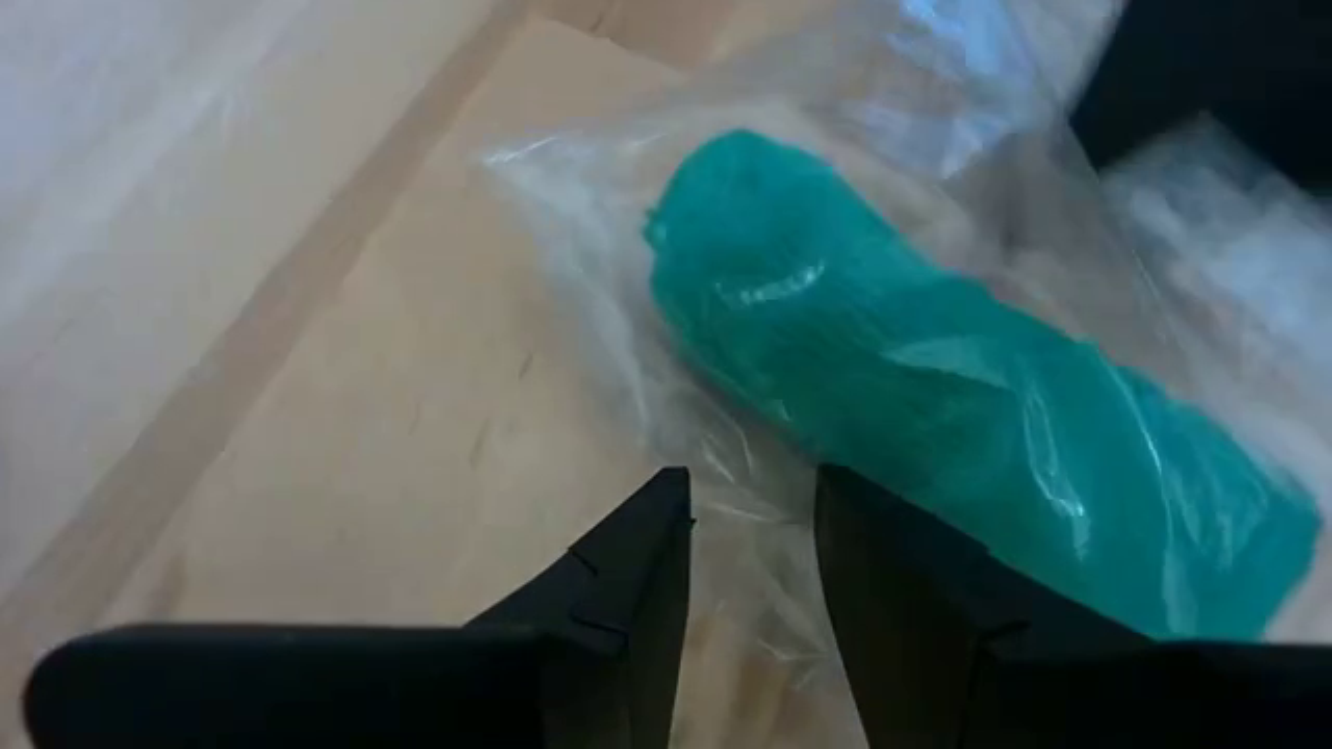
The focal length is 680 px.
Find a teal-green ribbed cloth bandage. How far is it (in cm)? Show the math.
Position in the image: (937, 394)
Endpoints: (660, 203), (1274, 610)
Span in pixels = √((1274 - 660)² + (610 - 203)²) = 737 px
Actual span ≈ 11.7 cm
Distance from the camera = focal length × actual span / span in pixels = 680 × 11.7 / 737 = 10.8 cm
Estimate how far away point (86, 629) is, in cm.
10.2
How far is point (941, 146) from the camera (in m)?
0.161
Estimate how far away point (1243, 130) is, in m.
0.148
